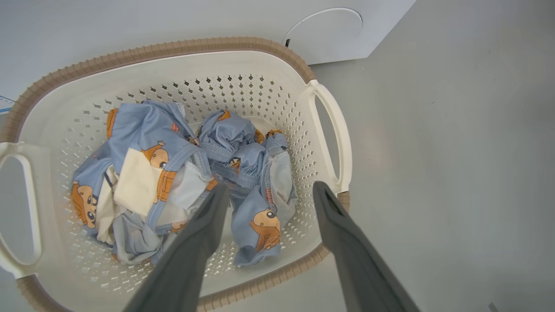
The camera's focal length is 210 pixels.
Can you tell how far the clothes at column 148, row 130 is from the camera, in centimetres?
Around 20.3 centimetres
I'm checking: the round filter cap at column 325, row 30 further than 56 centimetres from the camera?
Nope
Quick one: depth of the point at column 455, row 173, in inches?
Around 14.0 inches
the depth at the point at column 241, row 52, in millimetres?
Around 217 millimetres
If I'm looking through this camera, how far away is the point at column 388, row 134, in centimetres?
Around 35.2 centimetres
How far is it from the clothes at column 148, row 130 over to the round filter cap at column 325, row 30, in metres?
Around 0.230 metres
